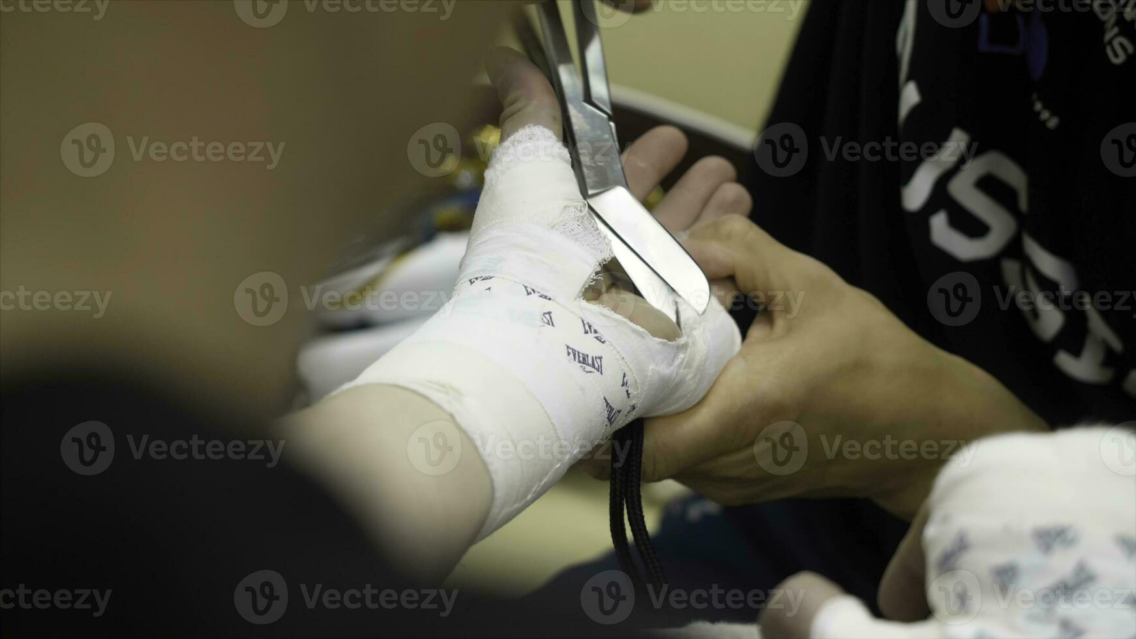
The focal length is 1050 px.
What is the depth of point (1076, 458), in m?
0.431
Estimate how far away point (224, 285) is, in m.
0.243
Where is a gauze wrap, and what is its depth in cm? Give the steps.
Position in the image: (543, 334)
Edge pixels: (523, 130), (560, 473)
Apparent size = sqrt((560 - 523)^2 + (473 - 130)^2) = 345 px
True size ≈ 13.2 cm
Depth = focal length * true size / apparent size = 1050 * 13.2 / 345 = 40.2 cm
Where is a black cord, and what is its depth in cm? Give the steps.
Position in the image: (633, 505)
Edge pixels: (624, 428), (640, 587)
Apparent size = sqrt((640 - 624)^2 + (587 - 428)^2) = 160 px
True size ≈ 6.9 cm
Depth = focal length * true size / apparent size = 1050 * 6.9 / 160 = 45.3 cm
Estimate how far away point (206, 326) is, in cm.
23.9
